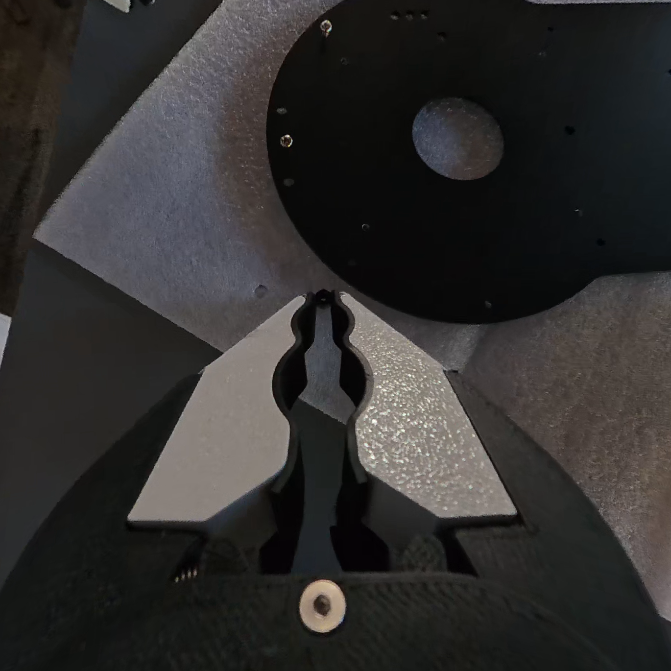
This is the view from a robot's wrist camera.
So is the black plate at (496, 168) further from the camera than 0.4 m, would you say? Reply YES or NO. NO
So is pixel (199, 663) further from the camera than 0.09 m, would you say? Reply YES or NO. NO
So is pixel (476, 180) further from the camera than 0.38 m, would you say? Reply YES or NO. NO
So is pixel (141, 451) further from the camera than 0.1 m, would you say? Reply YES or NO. NO
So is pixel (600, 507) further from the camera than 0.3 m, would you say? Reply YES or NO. NO
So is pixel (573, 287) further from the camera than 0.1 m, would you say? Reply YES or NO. YES
